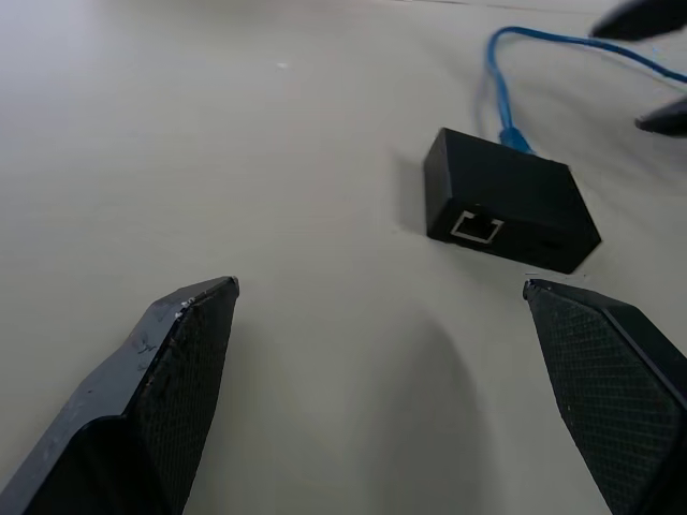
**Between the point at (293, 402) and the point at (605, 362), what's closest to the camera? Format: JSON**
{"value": "point at (605, 362)"}

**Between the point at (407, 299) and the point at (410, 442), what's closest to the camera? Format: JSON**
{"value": "point at (410, 442)"}

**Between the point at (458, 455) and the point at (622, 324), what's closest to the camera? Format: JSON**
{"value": "point at (622, 324)"}

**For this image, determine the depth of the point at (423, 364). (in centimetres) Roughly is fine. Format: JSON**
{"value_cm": 11}

